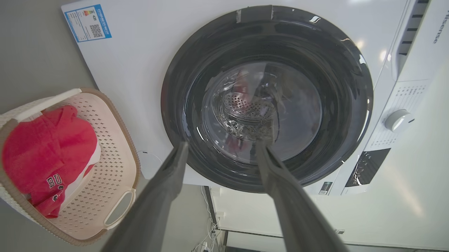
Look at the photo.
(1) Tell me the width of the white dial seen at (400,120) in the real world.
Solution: 5.3 cm
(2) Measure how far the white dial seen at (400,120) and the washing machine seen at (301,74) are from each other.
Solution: 26.1 cm
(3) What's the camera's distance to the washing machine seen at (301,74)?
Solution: 36.0 cm
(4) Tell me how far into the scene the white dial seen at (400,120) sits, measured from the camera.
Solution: 37.4 cm
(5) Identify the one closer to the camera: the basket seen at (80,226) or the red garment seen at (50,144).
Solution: The red garment
